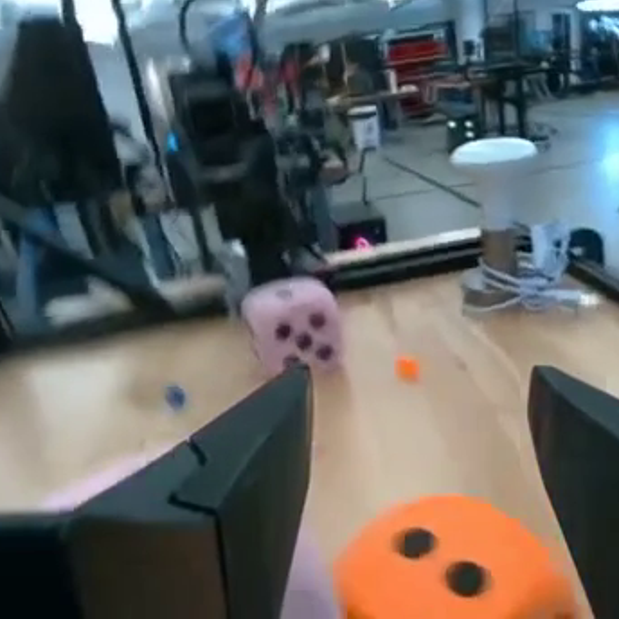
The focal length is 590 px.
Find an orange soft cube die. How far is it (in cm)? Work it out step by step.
Pixel: (445, 562)
Opposite edges: (340, 556), (551, 556)
Apparent size = 551 - 340 = 211 px
Real size ≈ 8.4 cm
Depth = focal length * real size / apparent size = 590 * 8.4 / 211 = 23.5 cm
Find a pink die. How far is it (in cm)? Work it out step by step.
Pixel: (290, 310)
Opposite edges: (250, 329), (338, 320)
Apparent size = sqrt((338 - 250)^2 + (329 - 320)^2) = 88 px
Real size ≈ 8.1 cm
Depth = focal length * real size / apparent size = 590 * 8.1 / 88 = 54.3 cm
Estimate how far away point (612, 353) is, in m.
0.525
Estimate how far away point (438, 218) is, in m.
4.215
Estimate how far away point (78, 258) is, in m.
0.710
